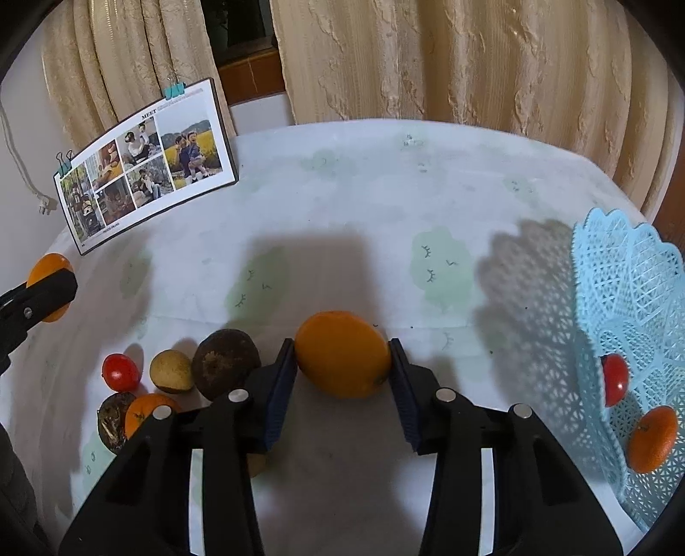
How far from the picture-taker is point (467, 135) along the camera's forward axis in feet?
0.950

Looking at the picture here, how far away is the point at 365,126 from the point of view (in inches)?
12.08

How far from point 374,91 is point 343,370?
0.519m

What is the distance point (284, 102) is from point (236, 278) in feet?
1.862

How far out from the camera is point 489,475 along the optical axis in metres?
0.079

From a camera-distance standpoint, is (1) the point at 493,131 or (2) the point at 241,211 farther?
(1) the point at 493,131

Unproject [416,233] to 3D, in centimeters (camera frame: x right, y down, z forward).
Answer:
(5.7, -3.4, 18.6)

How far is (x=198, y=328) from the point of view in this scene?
0.505 feet

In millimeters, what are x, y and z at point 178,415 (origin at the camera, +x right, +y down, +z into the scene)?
(-53, 45, 67)

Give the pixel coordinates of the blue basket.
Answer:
(634, 300)

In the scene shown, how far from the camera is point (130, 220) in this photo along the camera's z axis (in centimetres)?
26.5

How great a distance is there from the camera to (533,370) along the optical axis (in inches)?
4.24

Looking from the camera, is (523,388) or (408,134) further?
(408,134)

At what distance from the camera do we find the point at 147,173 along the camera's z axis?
0.804 feet

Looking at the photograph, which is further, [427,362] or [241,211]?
[241,211]

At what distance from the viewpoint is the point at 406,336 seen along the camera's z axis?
13.5 cm

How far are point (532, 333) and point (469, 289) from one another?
4.9 centimetres

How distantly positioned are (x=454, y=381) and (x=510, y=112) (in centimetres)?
58.8
